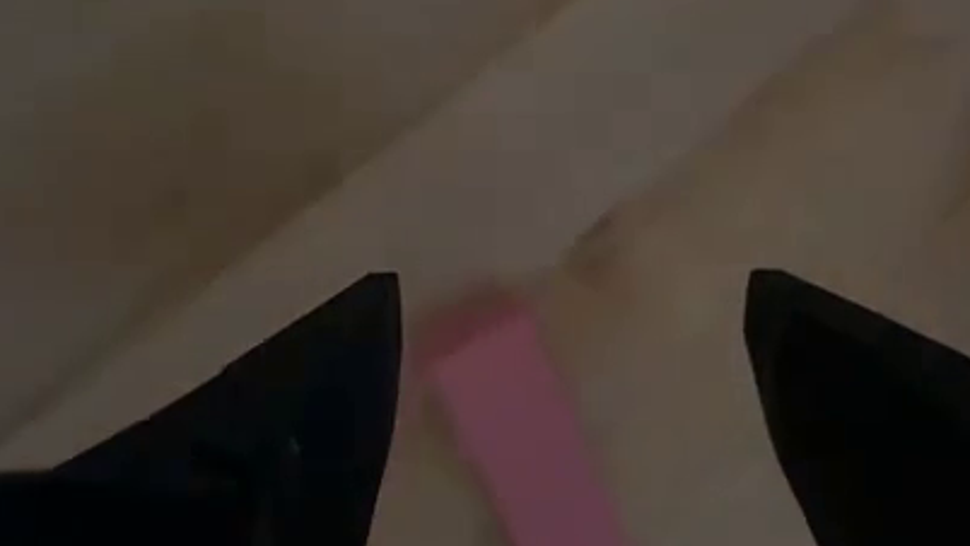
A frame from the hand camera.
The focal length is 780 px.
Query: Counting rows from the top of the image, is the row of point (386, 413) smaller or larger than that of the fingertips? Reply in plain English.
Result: The row number is larger for point (386, 413).
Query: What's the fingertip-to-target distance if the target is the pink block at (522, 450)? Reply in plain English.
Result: Measured at the fingertips, my distance to the pink block at (522, 450) is 4.2 inches.
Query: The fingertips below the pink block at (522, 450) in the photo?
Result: No.
